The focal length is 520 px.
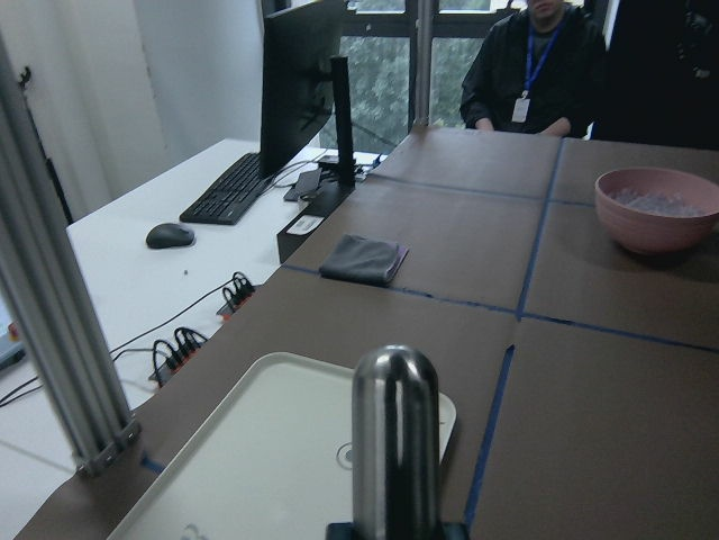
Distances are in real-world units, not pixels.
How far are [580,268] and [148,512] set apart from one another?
0.707 meters

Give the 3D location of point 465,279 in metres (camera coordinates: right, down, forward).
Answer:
(0.170, 0.011, 0.844)

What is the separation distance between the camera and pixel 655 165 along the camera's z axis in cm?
120.6

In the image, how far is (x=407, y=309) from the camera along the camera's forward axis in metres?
0.783

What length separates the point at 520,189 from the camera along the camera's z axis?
1.125m

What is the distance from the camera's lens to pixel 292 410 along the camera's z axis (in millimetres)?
621

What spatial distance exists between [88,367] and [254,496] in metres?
0.209

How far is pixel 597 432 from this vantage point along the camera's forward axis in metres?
0.576

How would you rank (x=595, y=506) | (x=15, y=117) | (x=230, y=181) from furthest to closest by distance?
(x=230, y=181), (x=595, y=506), (x=15, y=117)

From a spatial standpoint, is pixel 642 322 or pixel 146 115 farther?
pixel 146 115

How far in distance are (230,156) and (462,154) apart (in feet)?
2.451

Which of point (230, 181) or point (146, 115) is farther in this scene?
point (146, 115)

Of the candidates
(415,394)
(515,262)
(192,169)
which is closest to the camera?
(415,394)

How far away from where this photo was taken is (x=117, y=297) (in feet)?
3.351

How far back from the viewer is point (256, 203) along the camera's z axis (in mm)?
1364

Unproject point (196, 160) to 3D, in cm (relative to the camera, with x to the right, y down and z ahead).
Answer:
(-51.6, -35.4, 164.3)

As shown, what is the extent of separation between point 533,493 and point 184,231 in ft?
3.090

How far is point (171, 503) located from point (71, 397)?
0.144 m

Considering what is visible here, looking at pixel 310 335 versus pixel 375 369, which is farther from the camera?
pixel 310 335

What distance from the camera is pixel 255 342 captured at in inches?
28.87

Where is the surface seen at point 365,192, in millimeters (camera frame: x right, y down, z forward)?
(12, -176, 1149)

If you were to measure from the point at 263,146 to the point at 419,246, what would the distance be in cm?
39.9

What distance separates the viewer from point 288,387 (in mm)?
654
